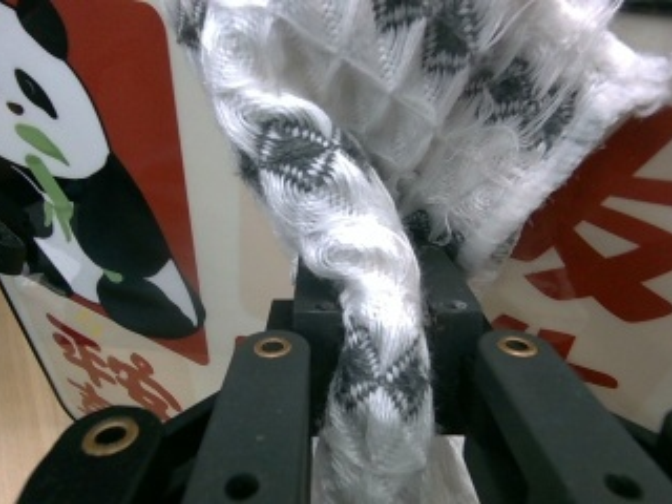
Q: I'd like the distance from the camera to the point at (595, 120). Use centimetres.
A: approximately 6.9 cm
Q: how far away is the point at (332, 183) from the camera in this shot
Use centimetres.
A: approximately 7.6 cm
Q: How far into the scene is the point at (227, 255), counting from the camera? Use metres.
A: approximately 0.155 m
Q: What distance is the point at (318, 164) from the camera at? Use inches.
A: approximately 3.0 in
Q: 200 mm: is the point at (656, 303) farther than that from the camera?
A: no
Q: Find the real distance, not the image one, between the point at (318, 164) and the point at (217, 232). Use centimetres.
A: approximately 8.3 cm
